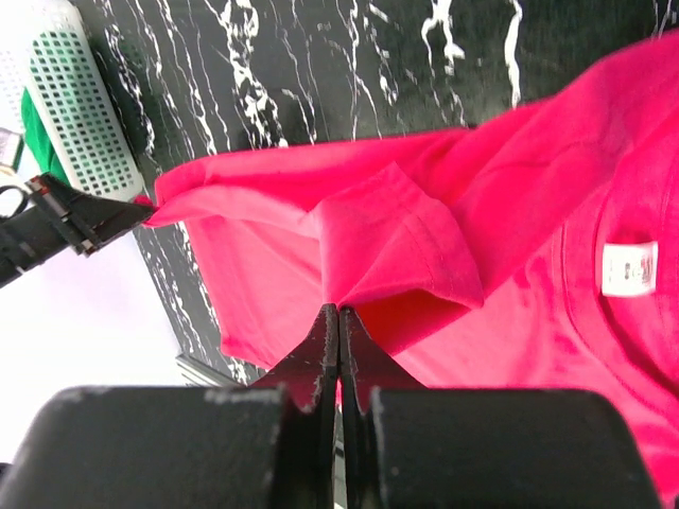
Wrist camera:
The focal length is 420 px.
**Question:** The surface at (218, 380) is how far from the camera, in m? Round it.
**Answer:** It's roughly 0.82 m from the lens.

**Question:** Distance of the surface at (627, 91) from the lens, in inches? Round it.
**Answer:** Roughly 8 in.

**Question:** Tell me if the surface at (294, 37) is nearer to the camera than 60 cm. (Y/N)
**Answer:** Y

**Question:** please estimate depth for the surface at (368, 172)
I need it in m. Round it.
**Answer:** The camera is 0.32 m from the surface at (368, 172).

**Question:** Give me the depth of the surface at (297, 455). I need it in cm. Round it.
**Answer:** Approximately 5 cm.

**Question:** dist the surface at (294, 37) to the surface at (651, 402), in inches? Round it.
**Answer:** About 14 in apart.

